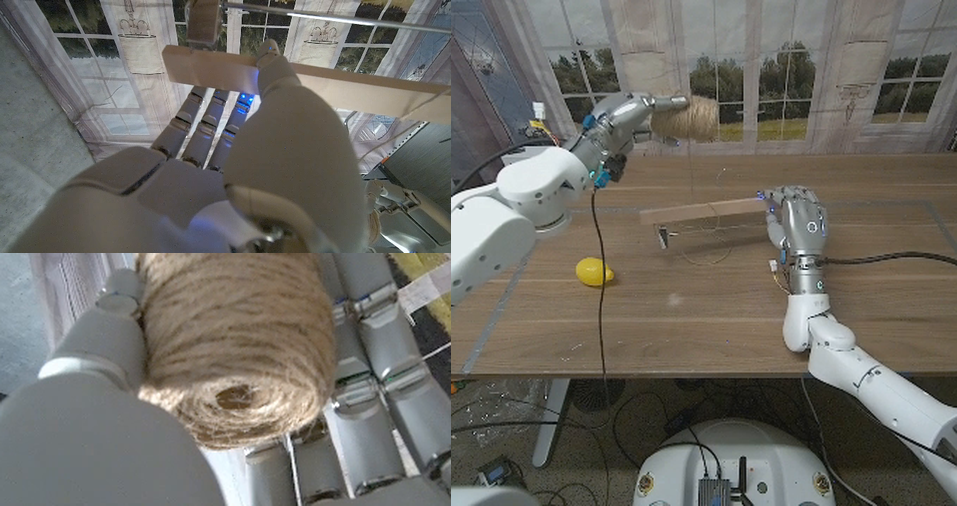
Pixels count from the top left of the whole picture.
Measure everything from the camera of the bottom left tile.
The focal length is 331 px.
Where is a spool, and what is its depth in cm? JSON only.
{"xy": [223, 287], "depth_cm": 8.6}
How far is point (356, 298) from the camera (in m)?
0.108
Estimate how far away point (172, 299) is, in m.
0.089
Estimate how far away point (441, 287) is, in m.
0.535
